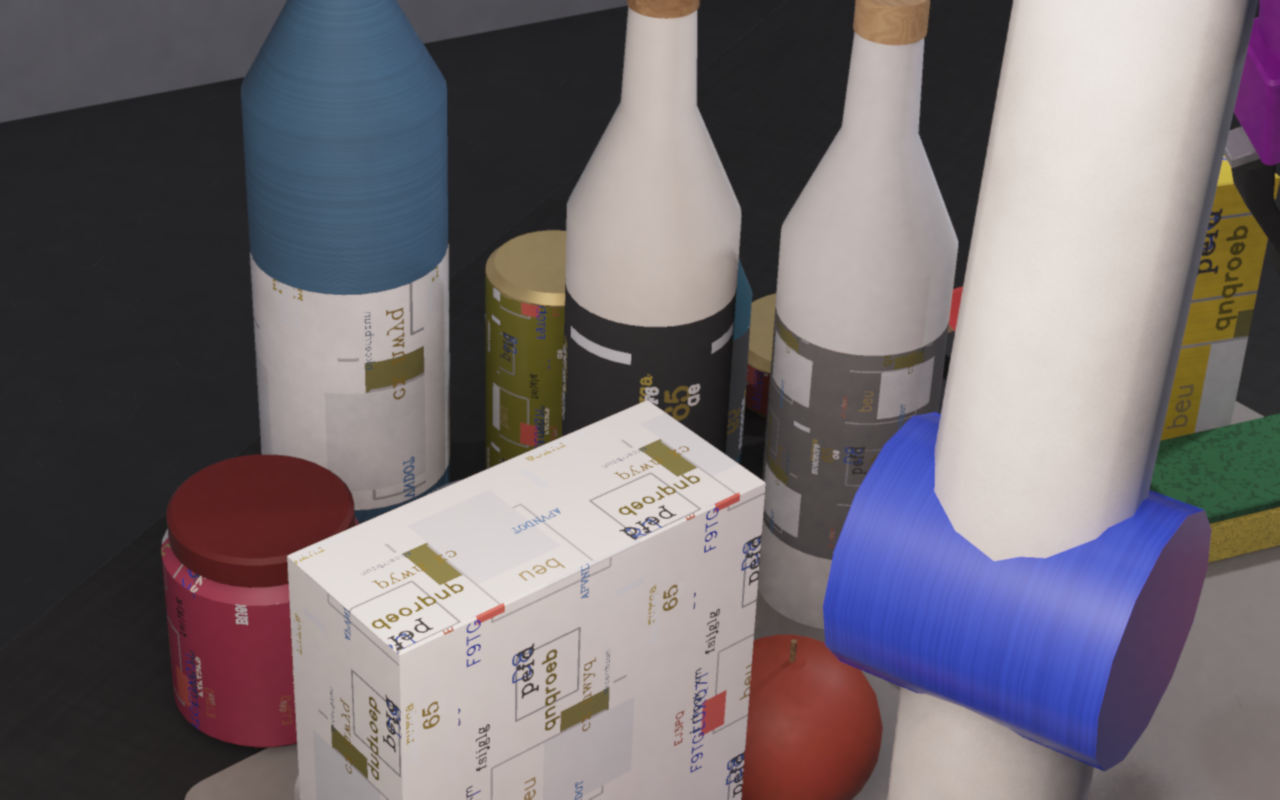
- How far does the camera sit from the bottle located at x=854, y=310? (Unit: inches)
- 41.8 inches.
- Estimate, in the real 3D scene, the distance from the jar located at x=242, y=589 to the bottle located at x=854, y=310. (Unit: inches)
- 11.0 inches.
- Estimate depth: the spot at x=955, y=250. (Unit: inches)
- 42.4 inches.
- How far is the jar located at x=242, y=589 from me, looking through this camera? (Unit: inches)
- 40.5 inches.
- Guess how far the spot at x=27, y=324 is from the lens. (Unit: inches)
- 118.3 inches.
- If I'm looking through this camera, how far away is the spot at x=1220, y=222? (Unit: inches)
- 46.6 inches.
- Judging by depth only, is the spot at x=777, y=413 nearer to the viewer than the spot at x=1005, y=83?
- No.
